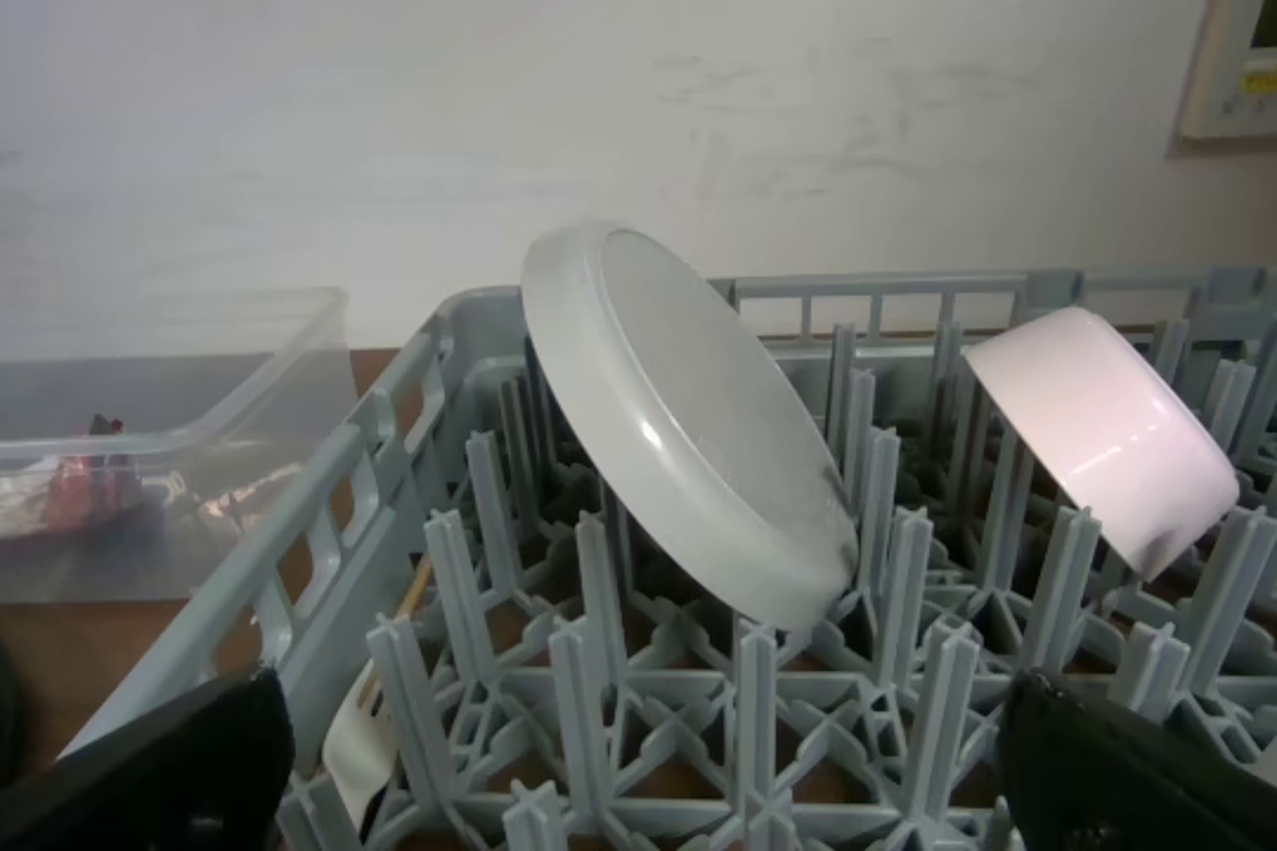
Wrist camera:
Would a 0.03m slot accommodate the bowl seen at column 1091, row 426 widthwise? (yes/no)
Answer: No
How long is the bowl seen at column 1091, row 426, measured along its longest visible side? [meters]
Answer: 0.101m end to end.
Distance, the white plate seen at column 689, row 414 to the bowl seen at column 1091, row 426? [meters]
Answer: roughly 0.152m
